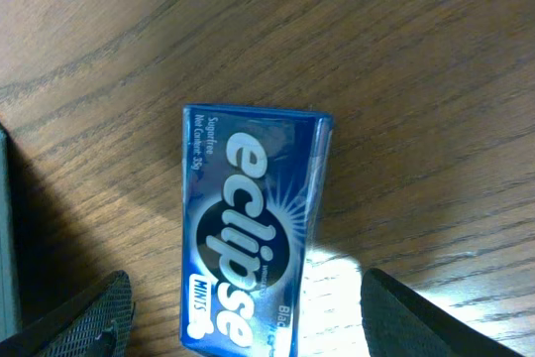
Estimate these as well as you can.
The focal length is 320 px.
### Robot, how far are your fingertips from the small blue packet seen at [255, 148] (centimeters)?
4.5

